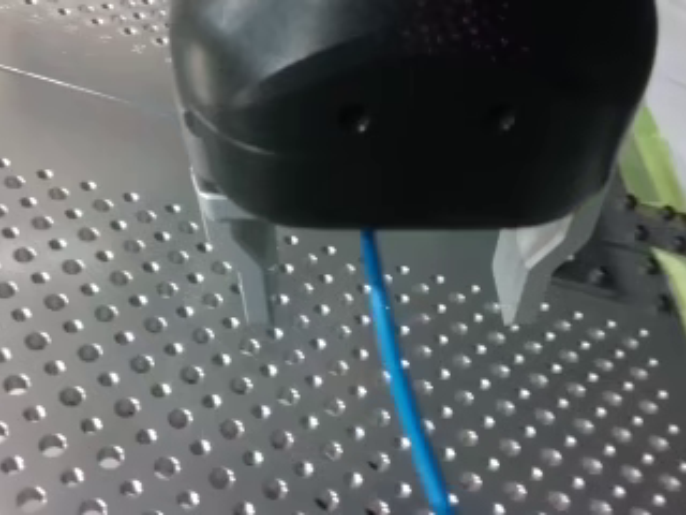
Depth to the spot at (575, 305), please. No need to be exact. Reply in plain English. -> Its depth is about 36 centimeters.
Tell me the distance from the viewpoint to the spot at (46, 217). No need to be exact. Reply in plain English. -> 30 centimeters or so.
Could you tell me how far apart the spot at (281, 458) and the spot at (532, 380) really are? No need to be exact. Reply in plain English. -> They're about 14 centimeters apart.
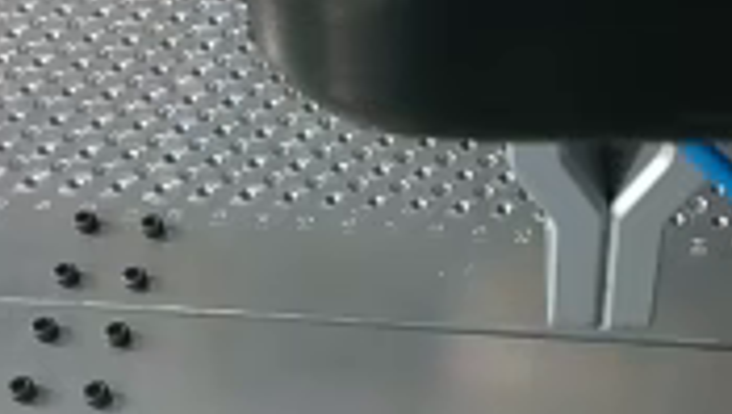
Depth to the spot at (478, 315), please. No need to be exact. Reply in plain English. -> Its depth is about 55 centimeters.
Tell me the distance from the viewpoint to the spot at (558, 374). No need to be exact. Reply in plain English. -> 52 centimeters or so.
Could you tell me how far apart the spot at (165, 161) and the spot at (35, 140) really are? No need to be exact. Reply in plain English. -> They're about 6 centimeters apart.
